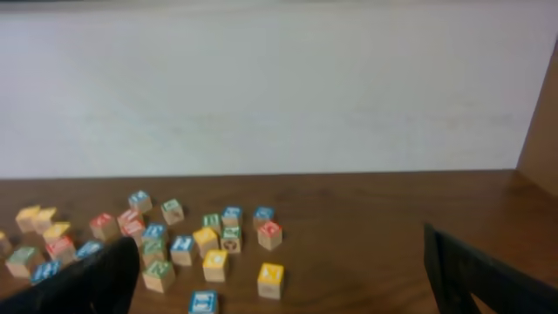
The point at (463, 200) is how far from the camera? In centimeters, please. I'd say 55.6 centimeters.
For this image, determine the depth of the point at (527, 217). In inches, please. I'd say 19.9 inches.
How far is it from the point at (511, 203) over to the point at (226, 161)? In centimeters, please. Straight line: 58.8 centimeters.
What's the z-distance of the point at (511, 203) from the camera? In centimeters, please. It's roughly 54.2 centimeters from the lens.
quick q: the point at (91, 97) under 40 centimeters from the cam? no
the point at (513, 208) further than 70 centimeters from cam no
